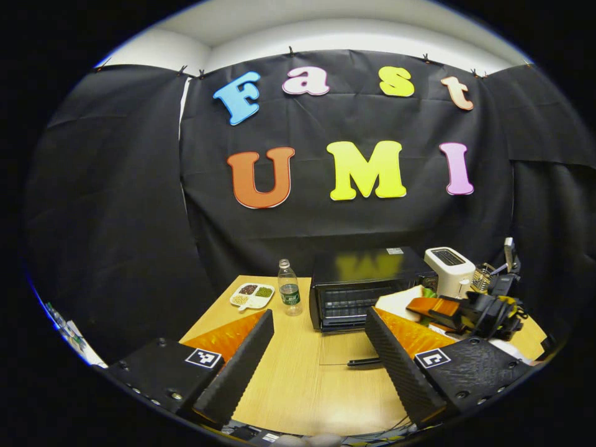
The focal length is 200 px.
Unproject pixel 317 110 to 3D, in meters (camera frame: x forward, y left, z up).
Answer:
(0.747, -0.069, 0.575)

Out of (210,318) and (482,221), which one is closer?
(210,318)

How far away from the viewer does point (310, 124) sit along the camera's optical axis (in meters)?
0.77

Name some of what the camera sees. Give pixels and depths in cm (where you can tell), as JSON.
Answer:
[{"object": "tabletop", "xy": [300, 385]}, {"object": "door handle", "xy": [360, 285], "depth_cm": 40.9}]

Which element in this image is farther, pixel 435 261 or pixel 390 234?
pixel 390 234

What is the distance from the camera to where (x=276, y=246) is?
34.60 inches

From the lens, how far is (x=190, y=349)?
2.68 inches

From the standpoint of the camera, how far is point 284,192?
33.04 inches

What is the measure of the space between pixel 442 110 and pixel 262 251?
1184mm

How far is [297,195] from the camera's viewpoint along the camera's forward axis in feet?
2.74

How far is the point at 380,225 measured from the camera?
0.79 m

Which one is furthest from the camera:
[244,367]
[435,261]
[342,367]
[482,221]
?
[482,221]

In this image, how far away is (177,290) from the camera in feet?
2.52

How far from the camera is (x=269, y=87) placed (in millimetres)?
741

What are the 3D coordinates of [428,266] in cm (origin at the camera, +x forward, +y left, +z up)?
(41.4, -32.8, -12.5)

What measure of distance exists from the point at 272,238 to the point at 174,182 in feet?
1.85

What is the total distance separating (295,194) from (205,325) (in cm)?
67.3

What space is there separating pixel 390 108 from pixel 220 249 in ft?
3.65
